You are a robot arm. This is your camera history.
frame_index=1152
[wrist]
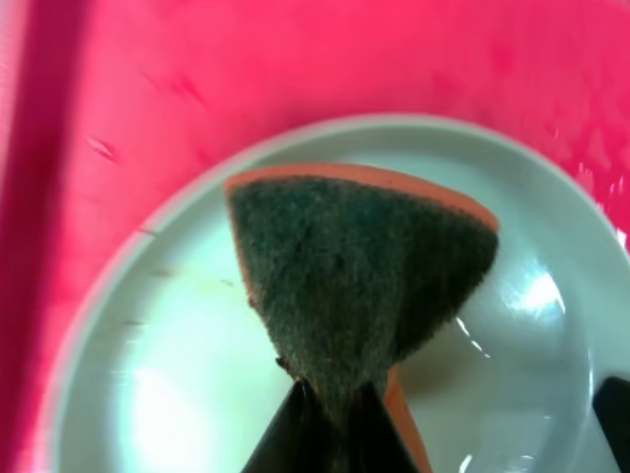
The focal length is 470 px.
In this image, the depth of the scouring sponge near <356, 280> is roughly 8.7 centimetres.
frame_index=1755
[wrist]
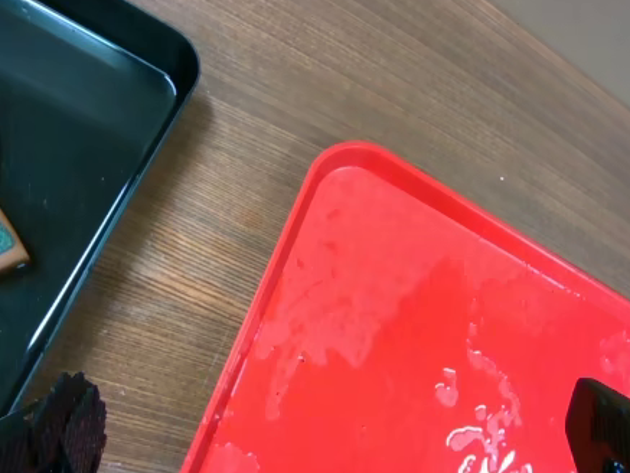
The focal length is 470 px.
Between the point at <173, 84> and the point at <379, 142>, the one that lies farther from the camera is the point at <379, 142>.
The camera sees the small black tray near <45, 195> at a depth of 26.5 centimetres.
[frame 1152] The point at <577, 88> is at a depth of 15.7 centimetres.
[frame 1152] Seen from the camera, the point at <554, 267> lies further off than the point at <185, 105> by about 2.9 centimetres.
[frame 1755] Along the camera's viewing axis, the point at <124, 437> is 25.7 centimetres out.
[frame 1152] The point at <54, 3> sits 11.9 centimetres from the camera.
